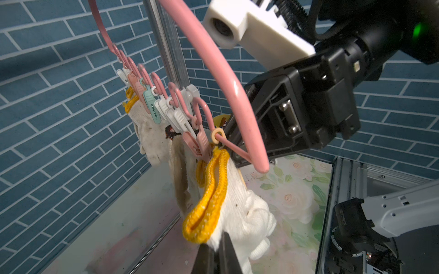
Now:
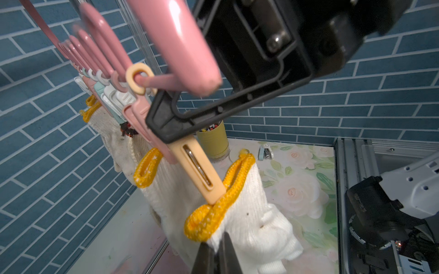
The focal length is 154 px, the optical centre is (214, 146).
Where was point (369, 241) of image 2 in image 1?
[344, 248]
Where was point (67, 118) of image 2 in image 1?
[100, 98]
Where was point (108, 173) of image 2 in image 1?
[126, 151]
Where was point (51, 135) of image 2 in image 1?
[86, 111]
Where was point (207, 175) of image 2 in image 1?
moved
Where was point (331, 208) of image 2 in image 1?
[320, 217]
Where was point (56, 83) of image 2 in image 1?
[95, 65]
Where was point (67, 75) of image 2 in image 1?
[105, 58]
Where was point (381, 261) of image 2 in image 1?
[351, 266]
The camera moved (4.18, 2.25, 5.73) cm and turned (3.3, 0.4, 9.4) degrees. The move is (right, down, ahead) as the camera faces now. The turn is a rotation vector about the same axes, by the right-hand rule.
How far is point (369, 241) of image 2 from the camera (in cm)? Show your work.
Same point in image 1: (344, 248)
Lens distortion: small, but non-square pixels can throw off triangulation
Depth by eye ~ 33.1 cm
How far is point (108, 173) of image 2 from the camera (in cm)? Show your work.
Same point in image 1: (126, 151)
Lens distortion: small
With the camera's turn undone = (126, 151) rotated by (-3.3, -0.4, -9.4) degrees = (127, 174)
Shift in x = 127 - 108 = 19 px
Pixels from centre = 127 - 214 = -87 px
Depth = (focal length * move right - pixels from centre * move ahead) / shift = (154 * 4.18 - (-87) * 5.73) / 19 = (643.72 - (-498.51)) / 19 = 1142.23 / 19 = 60.1 cm
